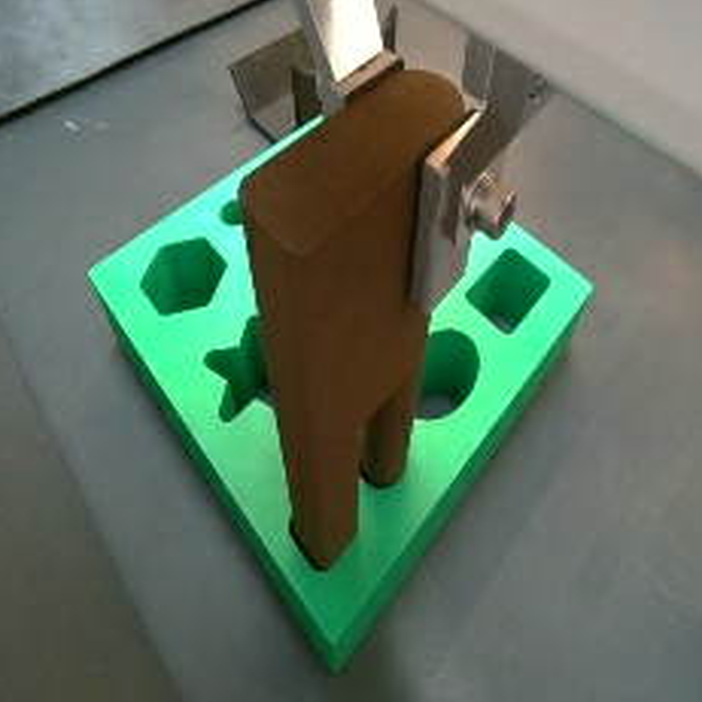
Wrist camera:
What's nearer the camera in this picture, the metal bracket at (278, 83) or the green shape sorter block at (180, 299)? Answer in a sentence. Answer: Out of the metal bracket at (278, 83) and the green shape sorter block at (180, 299), closest to the camera is the green shape sorter block.
